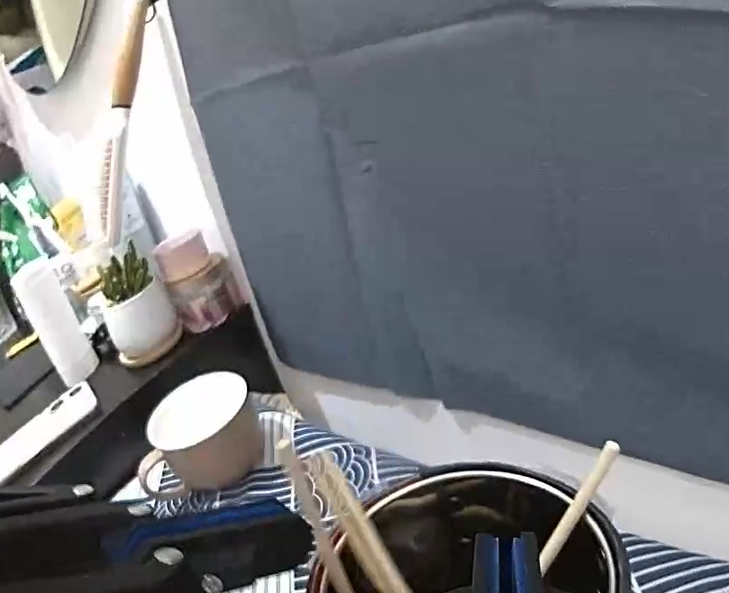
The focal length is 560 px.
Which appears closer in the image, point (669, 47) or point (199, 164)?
point (669, 47)

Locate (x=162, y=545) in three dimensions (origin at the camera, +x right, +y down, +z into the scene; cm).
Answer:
(-5.6, 6.1, 12.9)

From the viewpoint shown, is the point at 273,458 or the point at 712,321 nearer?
the point at 712,321

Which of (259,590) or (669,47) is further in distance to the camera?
(259,590)

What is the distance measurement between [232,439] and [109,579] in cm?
34.1

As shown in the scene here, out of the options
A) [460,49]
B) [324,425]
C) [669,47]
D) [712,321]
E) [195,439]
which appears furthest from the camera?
[324,425]

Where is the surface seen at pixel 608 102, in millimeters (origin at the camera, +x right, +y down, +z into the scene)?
(121, -109, 262)

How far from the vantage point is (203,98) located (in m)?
0.507

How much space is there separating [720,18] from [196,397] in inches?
18.76

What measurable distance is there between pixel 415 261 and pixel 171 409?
0.254m

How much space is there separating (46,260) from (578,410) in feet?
1.900

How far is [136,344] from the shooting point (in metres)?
0.568

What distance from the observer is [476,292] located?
0.392 m

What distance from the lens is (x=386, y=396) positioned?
1.747 ft

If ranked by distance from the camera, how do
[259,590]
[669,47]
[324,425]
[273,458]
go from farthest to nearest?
[324,425] → [273,458] → [259,590] → [669,47]

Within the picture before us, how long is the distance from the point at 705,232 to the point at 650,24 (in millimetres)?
117

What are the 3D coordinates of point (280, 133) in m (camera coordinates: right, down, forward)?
(-0.074, -0.138, 0.452)

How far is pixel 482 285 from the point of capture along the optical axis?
0.383m

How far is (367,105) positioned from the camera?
376 mm

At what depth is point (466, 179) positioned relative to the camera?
35.0 cm

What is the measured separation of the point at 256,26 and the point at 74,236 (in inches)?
19.52

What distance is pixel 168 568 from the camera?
0.118 m

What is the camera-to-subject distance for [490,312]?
0.390 metres
